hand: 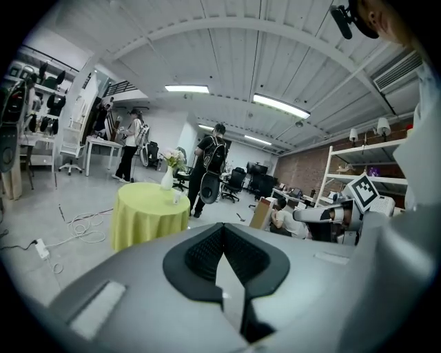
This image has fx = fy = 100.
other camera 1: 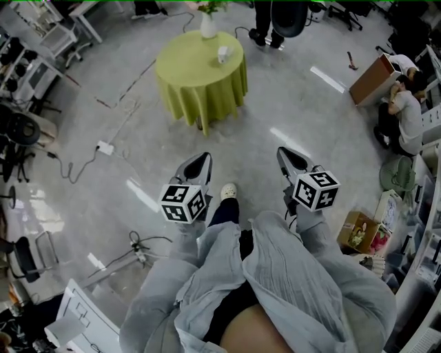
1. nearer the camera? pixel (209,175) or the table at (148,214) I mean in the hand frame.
the table at (148,214)
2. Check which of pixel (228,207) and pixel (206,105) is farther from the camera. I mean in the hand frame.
pixel (206,105)
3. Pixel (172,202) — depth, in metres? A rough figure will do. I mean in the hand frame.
0.6 metres
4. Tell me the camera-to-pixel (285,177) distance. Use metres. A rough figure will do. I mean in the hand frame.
4.2 metres
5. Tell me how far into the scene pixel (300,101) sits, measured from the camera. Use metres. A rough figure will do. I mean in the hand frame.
1.7 metres
